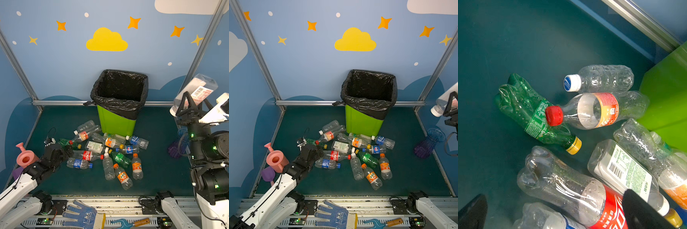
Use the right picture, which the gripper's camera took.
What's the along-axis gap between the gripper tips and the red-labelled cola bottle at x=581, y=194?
2.1 inches.

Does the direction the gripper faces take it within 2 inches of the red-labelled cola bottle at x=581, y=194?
No.

